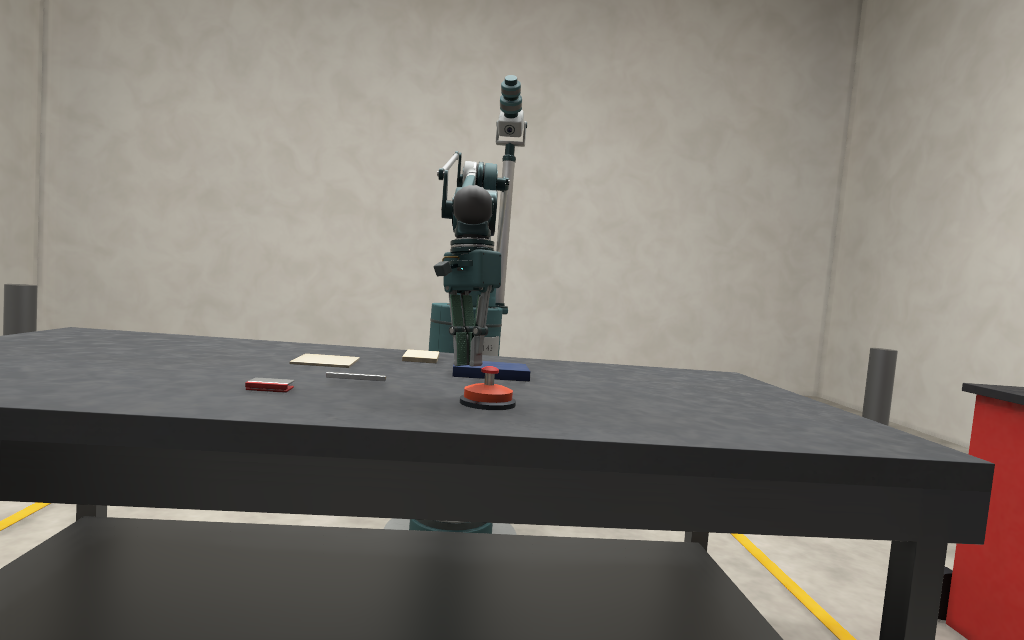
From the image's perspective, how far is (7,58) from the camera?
18.845 ft

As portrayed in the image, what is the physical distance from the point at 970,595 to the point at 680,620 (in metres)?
1.307

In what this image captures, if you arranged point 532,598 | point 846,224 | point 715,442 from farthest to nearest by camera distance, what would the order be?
point 846,224 > point 532,598 > point 715,442

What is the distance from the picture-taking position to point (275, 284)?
21.504ft

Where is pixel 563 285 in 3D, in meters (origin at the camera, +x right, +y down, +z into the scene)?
(0.599, -0.402, 6.807)

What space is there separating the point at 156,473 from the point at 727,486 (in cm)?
94.1

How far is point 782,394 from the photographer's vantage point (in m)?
1.632

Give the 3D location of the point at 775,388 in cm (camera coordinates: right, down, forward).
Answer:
(78.1, 20.3, 173.4)

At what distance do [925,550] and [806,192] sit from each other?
6.798 metres

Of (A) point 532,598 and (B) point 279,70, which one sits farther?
(B) point 279,70

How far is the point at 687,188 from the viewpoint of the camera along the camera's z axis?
6.836 m

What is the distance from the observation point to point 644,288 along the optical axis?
6.884 m

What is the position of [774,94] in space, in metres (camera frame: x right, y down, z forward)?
(3.067, -2.635, 6.834)

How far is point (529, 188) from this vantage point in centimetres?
669.4

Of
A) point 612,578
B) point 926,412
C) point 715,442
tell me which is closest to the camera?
point 715,442

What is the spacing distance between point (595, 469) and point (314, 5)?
6.911 meters

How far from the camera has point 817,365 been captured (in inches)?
280.32

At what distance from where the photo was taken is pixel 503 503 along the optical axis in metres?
0.978

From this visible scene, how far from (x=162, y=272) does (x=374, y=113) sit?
2.925 meters

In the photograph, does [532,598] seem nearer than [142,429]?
No

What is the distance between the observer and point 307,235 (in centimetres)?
654.2

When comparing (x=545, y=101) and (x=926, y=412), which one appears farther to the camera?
(x=545, y=101)

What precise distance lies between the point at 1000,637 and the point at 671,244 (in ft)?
17.471
